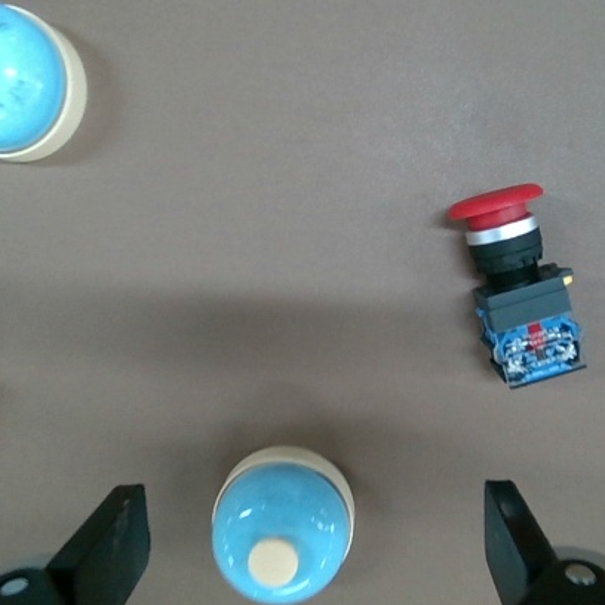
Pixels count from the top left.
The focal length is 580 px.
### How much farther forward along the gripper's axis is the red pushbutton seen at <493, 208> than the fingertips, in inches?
~2.4 in

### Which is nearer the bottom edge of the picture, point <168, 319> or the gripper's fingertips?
the gripper's fingertips

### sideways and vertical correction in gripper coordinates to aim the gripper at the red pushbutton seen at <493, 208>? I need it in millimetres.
right 64 mm, up 82 mm

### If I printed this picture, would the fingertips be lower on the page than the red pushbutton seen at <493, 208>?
yes

